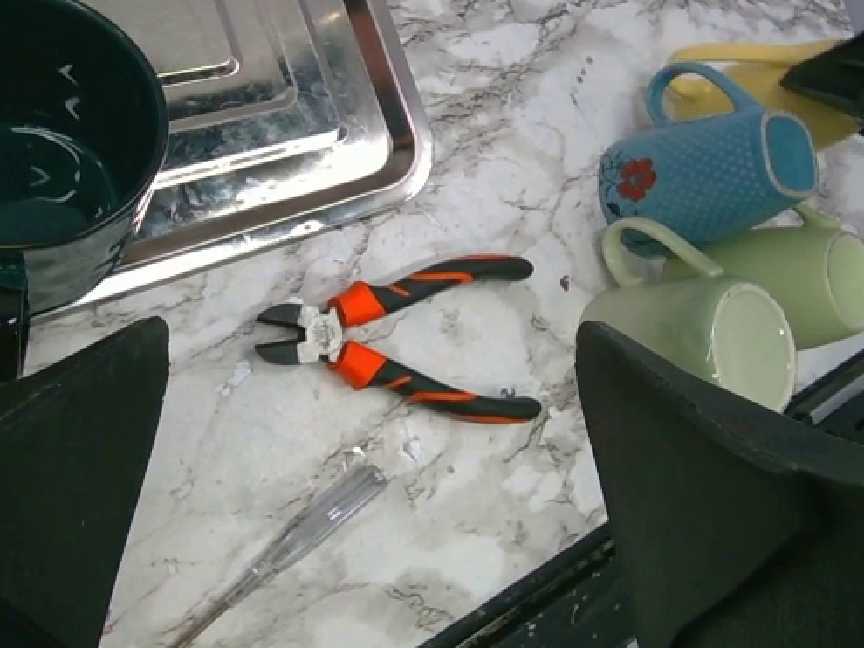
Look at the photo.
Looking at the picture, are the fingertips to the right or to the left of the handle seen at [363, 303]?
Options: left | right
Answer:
right
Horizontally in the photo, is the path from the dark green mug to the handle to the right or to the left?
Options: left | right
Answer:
right
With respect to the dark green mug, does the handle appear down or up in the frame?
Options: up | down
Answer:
down
